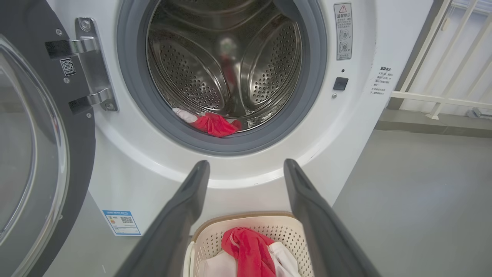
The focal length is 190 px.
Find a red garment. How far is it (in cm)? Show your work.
Location: (245, 243)
Edges: (226, 252), (268, 252)
Size in pixels = 268 - 226 = 42 px
Physical size ≈ 9.8 cm
Depth = focal length * physical size / size in pixels = 190 * 9.8 / 42 = 44.3 cm
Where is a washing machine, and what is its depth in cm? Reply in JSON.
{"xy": [75, 119], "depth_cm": 25.2}
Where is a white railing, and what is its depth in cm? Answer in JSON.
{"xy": [444, 98], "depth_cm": 130.2}
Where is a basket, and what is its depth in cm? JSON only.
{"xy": [275, 224], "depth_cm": 50.1}
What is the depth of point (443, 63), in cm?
120.2
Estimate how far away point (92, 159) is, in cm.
29.2
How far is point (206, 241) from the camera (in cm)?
45.7
